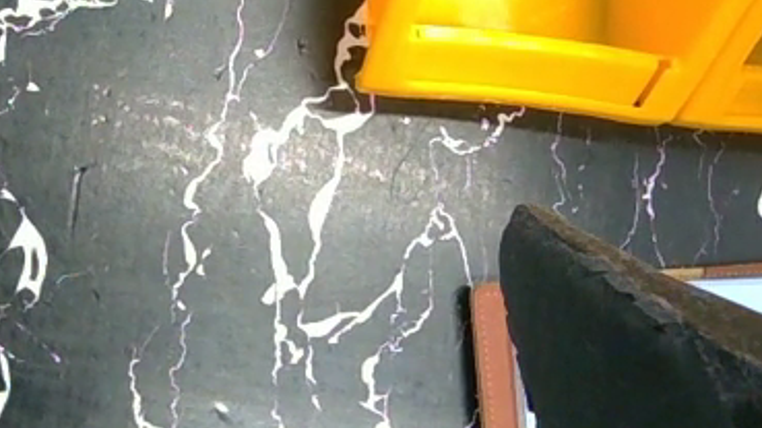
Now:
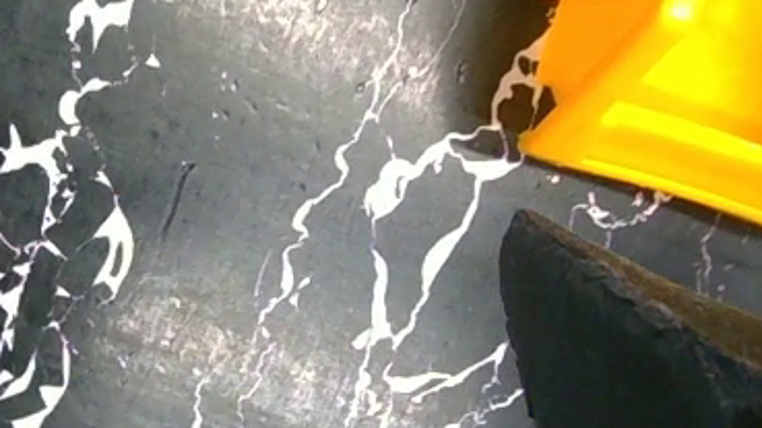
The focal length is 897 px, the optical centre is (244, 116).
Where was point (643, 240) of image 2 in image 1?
[498, 158]
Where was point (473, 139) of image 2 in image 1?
[326, 100]
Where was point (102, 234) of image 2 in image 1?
[16, 244]
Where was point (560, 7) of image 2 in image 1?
out of view
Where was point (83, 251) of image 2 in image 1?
[2, 262]
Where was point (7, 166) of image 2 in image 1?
out of view
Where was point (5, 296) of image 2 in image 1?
out of view
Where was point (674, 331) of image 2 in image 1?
on the gripper
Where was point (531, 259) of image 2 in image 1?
on the gripper
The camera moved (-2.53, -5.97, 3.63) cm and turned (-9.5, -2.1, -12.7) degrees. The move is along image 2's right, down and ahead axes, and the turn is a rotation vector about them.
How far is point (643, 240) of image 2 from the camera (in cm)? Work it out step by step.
Same point in image 1: (498, 158)
Lens distortion: small
Without the rotation = (498, 158) rotated by (9.5, 2.1, 12.7) degrees = (535, 69)
Disparity in y = 69 - 240 = -171 px
Pixels from centre = 69 - 116 = -47 px
Depth = (focal length * move down - pixels from centre * move ahead) / disparity = (897 * (-5.97) - (-47) * 3.63) / (-171) = (-5355.09 - (-170.61)) / (-171) = -5184.48 / (-171) = 30.3 cm
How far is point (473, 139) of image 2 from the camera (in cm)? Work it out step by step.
Same point in image 1: (326, 100)
Lens distortion: small
Without the rotation = (326, 100) rotated by (9.5, 2.1, 12.7) degrees = (379, -27)
Disparity in y = -27 - 139 = -166 px
Pixels from centre = -27 - 116 = -143 px
Depth = (focal length * move down - pixels from centre * move ahead) / disparity = (897 * (-5.97) - (-143) * 3.63) / (-166) = (-5355.09 - (-519.09)) / (-166) = -4836 / (-166) = 29.1 cm
